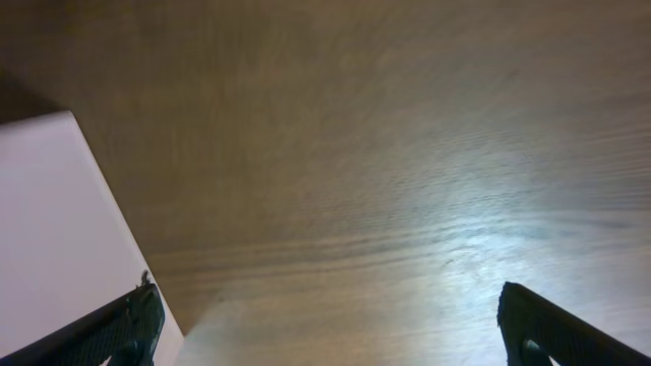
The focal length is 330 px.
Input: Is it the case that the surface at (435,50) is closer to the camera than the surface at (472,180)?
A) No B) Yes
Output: B)
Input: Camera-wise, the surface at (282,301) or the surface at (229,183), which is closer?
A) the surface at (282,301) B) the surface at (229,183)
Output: B)
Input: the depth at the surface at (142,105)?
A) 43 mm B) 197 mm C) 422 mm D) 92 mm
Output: B)
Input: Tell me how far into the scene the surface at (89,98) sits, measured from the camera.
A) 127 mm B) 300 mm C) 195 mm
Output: C)
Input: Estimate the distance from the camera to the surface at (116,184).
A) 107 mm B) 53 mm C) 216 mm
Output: C)
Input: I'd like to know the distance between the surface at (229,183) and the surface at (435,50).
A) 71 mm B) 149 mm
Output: B)
